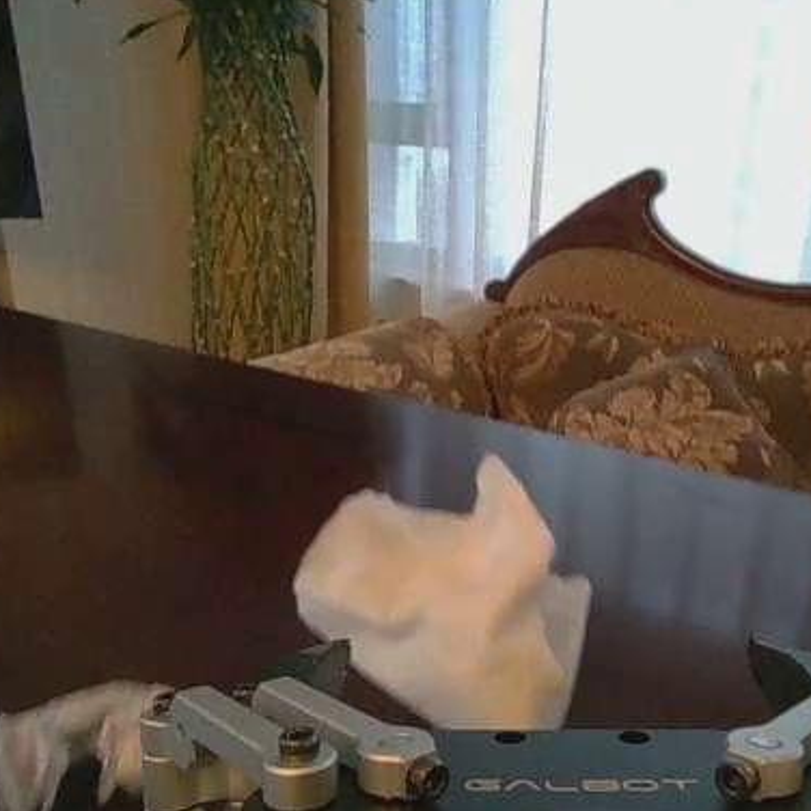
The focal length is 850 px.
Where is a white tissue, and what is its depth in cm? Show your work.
Pixel: (456, 617)
Endpoints: (384, 689), (538, 515)
Size in the image = √((538 - 384)² + (689 - 515)²) = 232 px
True size ≈ 7.2 cm
Distance = focal length · true size / size in the image = 850 · 7.2 / 232 = 26.4 cm
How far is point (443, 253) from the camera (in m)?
2.577
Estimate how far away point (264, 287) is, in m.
1.976
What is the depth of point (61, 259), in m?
2.375
